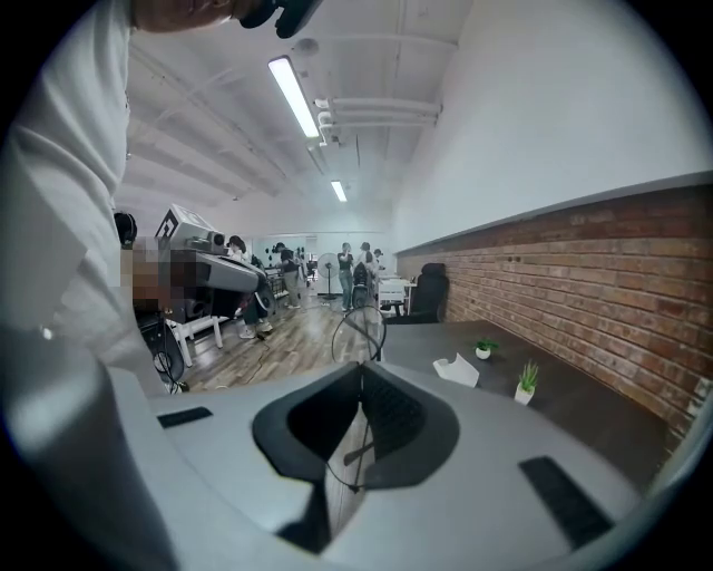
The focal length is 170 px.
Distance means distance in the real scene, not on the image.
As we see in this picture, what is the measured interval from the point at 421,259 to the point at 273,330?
9.435 ft

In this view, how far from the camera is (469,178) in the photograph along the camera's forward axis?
1022mm

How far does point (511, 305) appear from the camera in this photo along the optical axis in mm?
828

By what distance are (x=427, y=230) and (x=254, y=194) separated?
5688 millimetres

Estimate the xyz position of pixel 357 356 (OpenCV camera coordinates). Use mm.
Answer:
(-44, 970, 2019)

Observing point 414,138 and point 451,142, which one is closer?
point 451,142

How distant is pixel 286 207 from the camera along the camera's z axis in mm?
4885

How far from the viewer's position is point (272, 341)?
226.6 centimetres

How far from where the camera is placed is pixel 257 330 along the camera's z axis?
2.483 m

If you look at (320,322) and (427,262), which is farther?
(320,322)

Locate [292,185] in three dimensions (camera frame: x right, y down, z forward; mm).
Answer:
(-2112, -2937, 4571)

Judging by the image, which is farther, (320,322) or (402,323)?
(320,322)

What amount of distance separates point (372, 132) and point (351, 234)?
302.8 cm

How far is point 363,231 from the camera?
194.14 inches

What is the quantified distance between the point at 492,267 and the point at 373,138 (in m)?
2.688

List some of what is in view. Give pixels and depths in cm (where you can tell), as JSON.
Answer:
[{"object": "round lens", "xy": [360, 331]}, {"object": "case", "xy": [455, 369], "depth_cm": 54.9}]

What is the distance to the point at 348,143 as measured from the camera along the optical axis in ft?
6.957

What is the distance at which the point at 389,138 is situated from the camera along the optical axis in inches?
87.83
